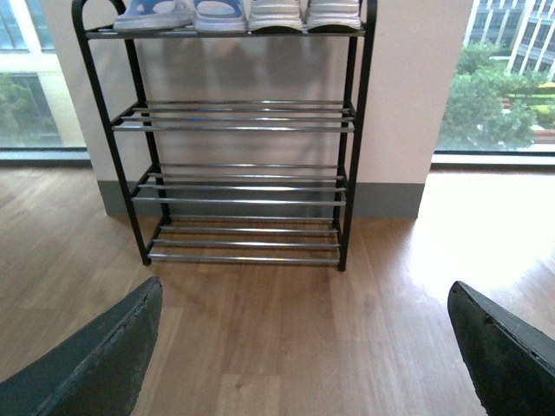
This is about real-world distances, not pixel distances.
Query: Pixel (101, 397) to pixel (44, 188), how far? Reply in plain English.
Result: Taking depth into account, pixel (101, 397) and pixel (44, 188) are 1456 millimetres apart.
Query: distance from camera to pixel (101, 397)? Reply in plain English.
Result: In camera coordinates, pixel (101, 397) has a depth of 72 millimetres.
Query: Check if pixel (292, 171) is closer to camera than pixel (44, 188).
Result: yes
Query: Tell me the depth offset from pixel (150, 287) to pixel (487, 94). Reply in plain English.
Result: Relative to the camera, pixel (487, 94) is deeper than pixel (150, 287) by 1122 millimetres.
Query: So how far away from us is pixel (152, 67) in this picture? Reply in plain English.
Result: Pixel (152, 67) sits 818 millimetres from the camera.
